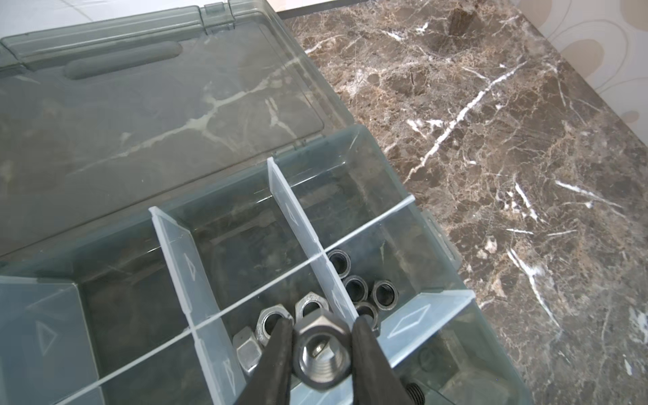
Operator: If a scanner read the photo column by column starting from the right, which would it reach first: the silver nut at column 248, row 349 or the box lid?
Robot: The silver nut.
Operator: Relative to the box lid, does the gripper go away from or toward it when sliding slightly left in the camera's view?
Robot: Toward.
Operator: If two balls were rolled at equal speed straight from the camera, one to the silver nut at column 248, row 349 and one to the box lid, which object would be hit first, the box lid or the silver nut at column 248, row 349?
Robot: The silver nut.
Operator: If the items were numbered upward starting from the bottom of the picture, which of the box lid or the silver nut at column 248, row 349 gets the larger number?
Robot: The box lid.
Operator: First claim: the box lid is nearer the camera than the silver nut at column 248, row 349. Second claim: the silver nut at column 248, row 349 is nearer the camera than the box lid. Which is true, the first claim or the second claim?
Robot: The second claim.
